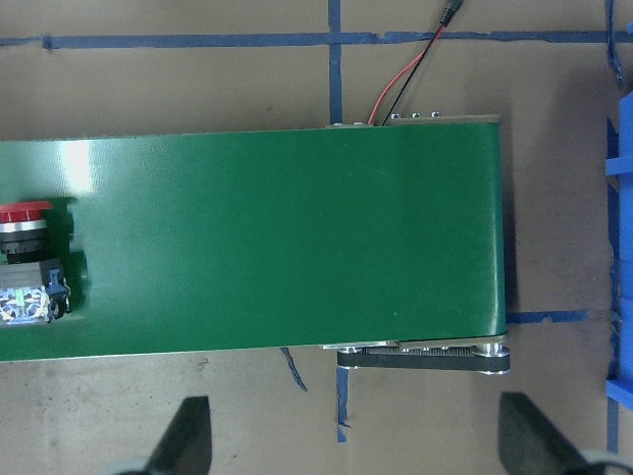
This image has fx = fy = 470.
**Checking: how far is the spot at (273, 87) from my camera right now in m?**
0.393 m.

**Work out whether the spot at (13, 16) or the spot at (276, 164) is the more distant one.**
The spot at (13, 16).

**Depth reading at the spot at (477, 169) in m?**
0.332 m.

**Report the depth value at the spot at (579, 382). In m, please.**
0.415 m.

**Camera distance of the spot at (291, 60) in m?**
0.392 m.

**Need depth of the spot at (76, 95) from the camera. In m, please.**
0.387 m.

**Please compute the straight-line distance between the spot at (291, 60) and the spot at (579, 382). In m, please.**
0.373 m.

